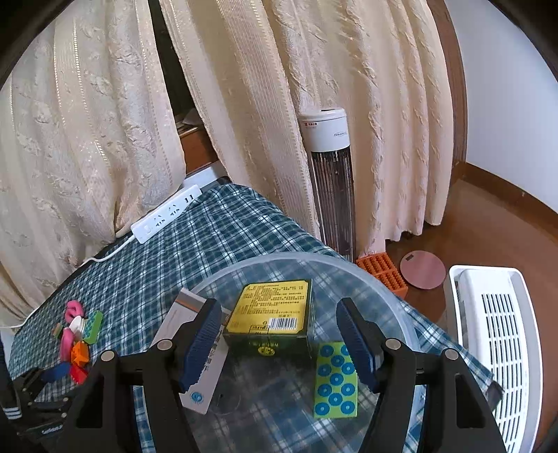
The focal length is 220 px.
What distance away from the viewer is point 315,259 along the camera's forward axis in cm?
20.2

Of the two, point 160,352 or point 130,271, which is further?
point 130,271

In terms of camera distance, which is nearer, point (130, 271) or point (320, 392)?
point (320, 392)

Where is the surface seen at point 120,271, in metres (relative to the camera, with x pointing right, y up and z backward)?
(-0.329, -0.052, -0.350)

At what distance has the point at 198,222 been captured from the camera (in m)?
0.394

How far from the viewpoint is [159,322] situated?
0.227 metres

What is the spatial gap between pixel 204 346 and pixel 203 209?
0.395 metres

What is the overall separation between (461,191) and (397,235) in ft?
3.596

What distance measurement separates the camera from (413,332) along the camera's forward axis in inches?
4.73

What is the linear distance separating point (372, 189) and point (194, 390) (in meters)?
0.790

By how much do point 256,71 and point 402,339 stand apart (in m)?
0.485

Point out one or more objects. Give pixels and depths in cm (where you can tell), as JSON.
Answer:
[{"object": "clear bowl", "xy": [279, 260]}, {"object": "tower heater", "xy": [330, 174], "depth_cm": 53.5}, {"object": "orange block", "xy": [382, 275]}, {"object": "yellow-topped green box", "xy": [269, 314], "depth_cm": 15.9}, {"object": "white carton", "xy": [208, 380], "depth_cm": 14.7}, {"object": "white appliance", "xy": [495, 335]}]

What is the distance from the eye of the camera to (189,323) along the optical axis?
9.1 cm

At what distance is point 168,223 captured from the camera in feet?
1.438

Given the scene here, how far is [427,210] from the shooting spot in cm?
107.9

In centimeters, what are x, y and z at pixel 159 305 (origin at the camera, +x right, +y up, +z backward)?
(-16.2, -8.1, -24.9)

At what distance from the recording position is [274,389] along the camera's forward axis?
146 millimetres

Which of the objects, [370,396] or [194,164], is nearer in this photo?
[370,396]
